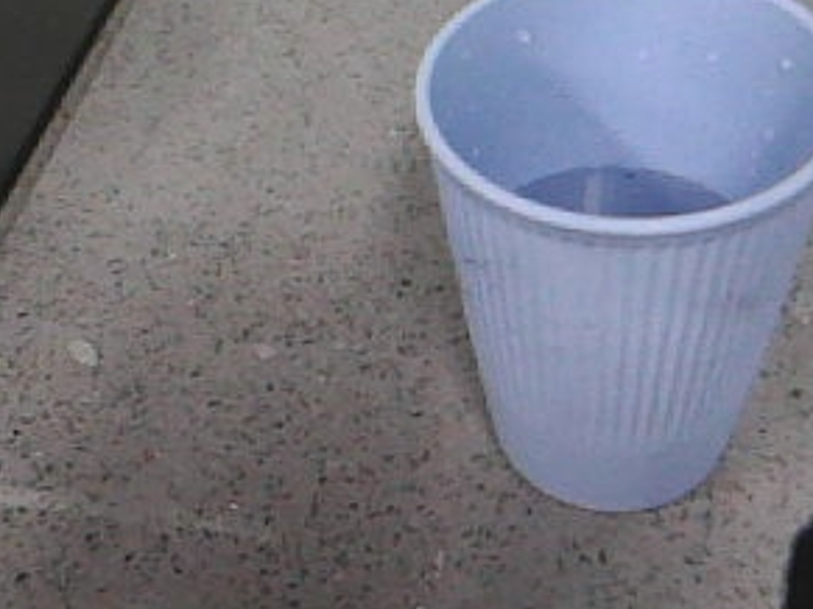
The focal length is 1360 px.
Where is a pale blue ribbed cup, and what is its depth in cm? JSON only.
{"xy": [635, 124], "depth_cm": 30.1}
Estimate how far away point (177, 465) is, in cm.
34.3
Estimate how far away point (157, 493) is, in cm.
33.8
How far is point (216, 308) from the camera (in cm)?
38.0
